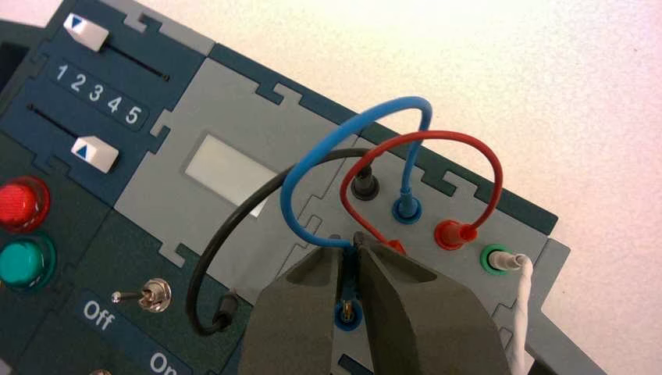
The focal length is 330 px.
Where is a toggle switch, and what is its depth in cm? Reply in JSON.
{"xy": [151, 296], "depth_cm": 16.5}
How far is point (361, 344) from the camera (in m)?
0.153
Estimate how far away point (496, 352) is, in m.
0.070
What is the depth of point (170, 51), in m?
0.191
